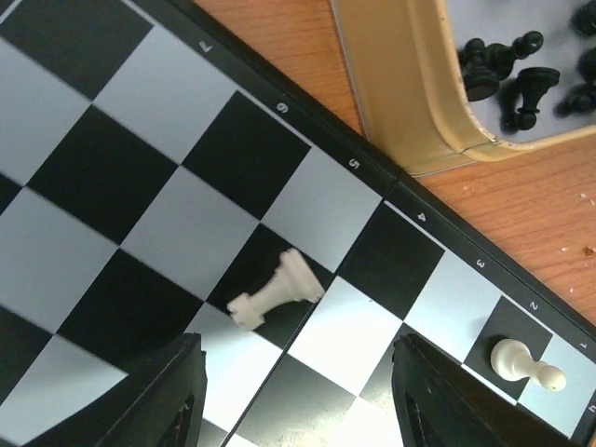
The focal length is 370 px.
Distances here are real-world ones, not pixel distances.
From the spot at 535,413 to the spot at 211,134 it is seventeen centimetres.
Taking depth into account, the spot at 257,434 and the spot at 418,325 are seven centimetres apart.
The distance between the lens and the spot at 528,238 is seventeen centimetres.
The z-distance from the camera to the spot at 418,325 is fourteen centimetres.
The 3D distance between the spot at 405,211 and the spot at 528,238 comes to eight centimetres.
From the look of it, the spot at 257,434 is twelve centimetres from the camera.
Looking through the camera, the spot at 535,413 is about fifteen centimetres away.
